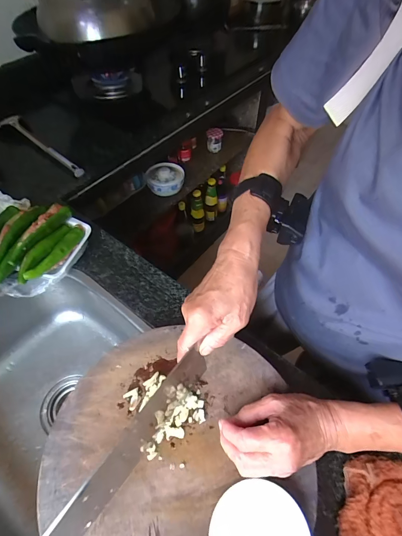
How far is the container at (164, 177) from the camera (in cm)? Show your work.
Opposite edges: (144, 177), (185, 177)
True span: about 16.1 cm
Span in the image = 185 - 144 = 41 px
Focal length: about 290 px
Depth = focal length * true span / span in the image = 290 * 16.1 / 41 = 113.9 cm
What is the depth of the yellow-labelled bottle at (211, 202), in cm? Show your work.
Opposite edges: (211, 177), (211, 221)
True span: about 22.6 cm
Span in the image = 221 - 177 = 44 px
Depth = focal length * true span / span in the image = 290 * 22.6 / 44 = 149.0 cm
